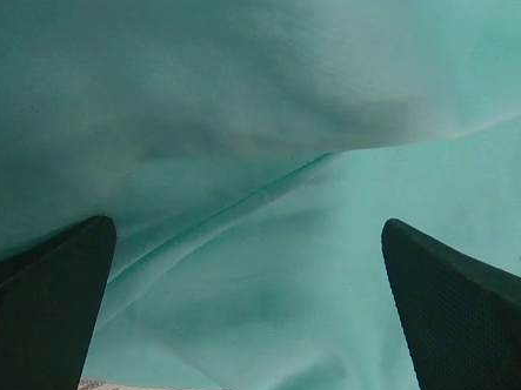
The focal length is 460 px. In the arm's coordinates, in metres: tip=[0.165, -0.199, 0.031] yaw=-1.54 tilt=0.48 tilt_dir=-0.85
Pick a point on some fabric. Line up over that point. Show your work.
Fabric: pixel (172, 62)
Going straight down, the gripper lands at: (231, 207)
Error right in the image ≈ -0.015 m
Error up in the image ≈ 0.053 m
Image right, in the arm's axes = (cos(yaw), sin(yaw)) = (cos(-1.54), sin(-1.54)) = (0.031, -1.000)
Image up, in the arm's axes = (-sin(yaw), cos(yaw)) = (1.000, 0.031)
Move = error right * image right + error up * image up = -0.015 * (0.031, -1.000) + 0.053 * (1.000, 0.031) = (0.053, 0.017) m
New position = tip + move = (0.165, -0.199) + (0.053, 0.017) = (0.218, -0.182) m
Distance to move = sqrt(0.053^2 + 0.017^2) = 0.056 m
Already lined up (within 0.02 m)? 0.056 >= 0.02, so no
